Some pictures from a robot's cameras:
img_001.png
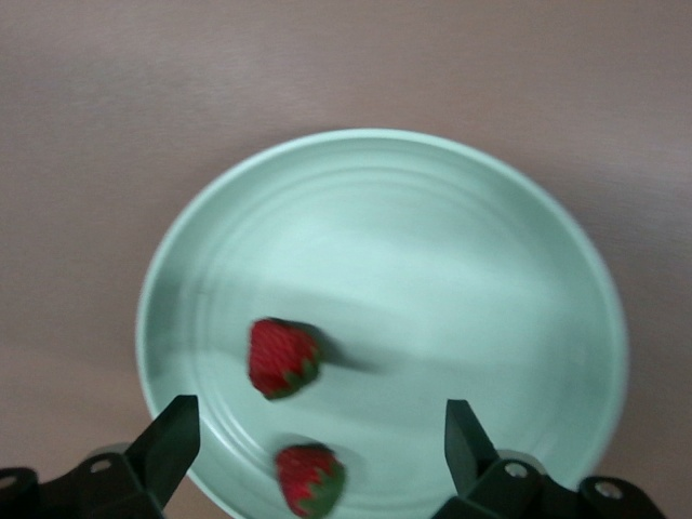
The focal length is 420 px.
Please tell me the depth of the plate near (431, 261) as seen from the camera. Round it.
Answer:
7 inches
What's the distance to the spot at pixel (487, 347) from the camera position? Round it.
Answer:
7 inches
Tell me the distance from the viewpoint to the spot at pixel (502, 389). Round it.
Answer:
8 inches
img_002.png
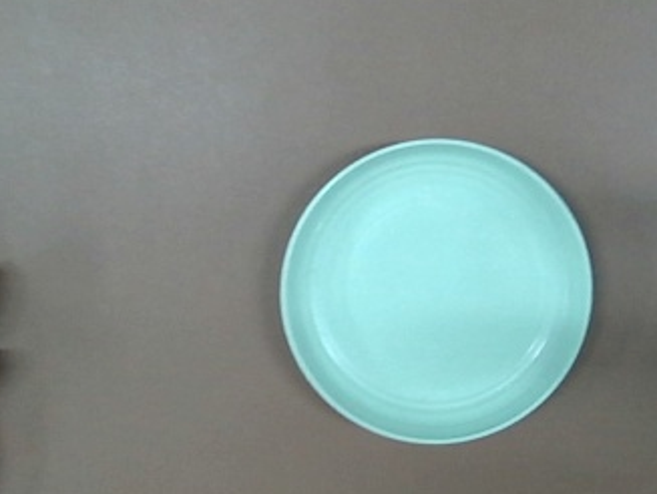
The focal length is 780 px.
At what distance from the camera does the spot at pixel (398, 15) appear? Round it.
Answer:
20 inches
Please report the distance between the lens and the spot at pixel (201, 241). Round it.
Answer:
21 inches
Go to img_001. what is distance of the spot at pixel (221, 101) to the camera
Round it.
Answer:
7 inches
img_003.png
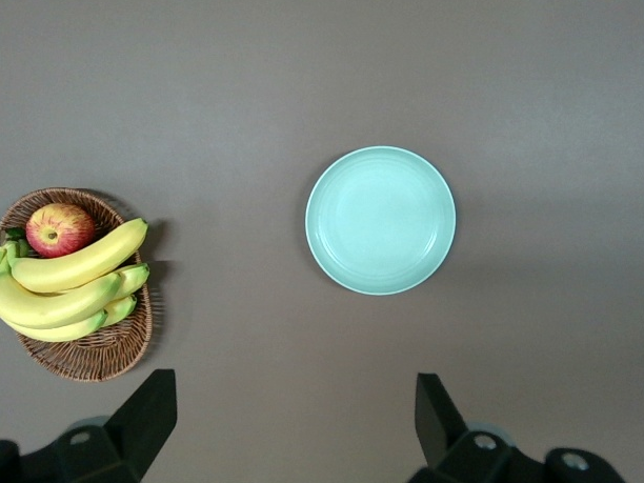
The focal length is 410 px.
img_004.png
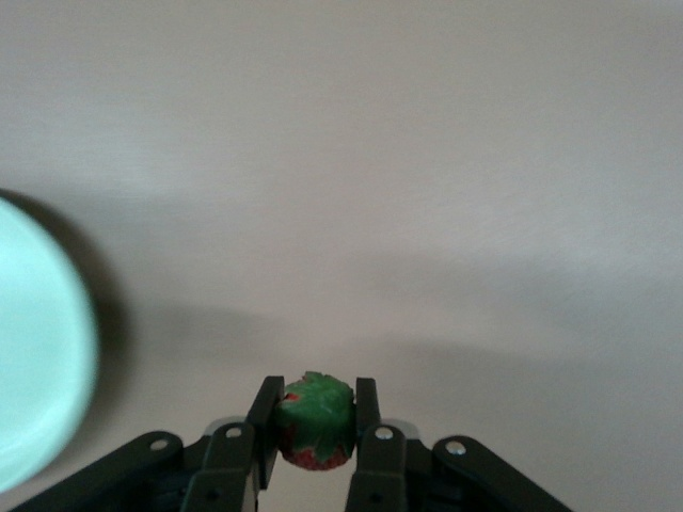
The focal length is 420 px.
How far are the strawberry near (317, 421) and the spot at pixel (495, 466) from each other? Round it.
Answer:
2 inches
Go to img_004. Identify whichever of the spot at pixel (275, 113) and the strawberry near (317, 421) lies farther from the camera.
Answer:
the spot at pixel (275, 113)
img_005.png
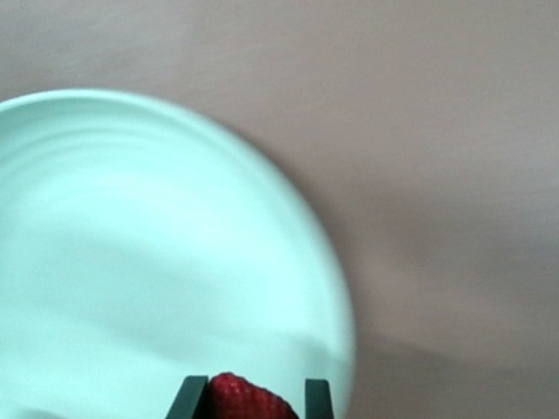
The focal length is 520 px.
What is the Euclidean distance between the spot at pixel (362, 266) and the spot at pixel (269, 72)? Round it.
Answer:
3 inches
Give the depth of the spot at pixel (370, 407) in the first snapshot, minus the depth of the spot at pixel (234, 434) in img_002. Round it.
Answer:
-14 inches
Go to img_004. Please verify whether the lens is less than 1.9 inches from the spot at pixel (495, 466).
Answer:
no
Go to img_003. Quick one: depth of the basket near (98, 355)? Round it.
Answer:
23 inches
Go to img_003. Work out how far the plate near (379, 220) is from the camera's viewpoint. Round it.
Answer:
22 inches
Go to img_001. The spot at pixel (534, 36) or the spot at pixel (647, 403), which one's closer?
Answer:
the spot at pixel (534, 36)
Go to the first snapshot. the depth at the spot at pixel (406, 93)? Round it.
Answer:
7 inches
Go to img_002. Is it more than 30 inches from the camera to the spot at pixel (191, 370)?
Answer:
no
